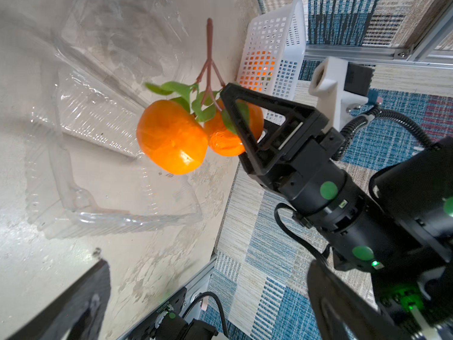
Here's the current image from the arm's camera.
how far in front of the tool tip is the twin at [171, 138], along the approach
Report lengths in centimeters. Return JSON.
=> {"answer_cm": 11}
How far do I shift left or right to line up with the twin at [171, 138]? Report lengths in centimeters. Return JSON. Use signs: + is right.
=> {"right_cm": -4}
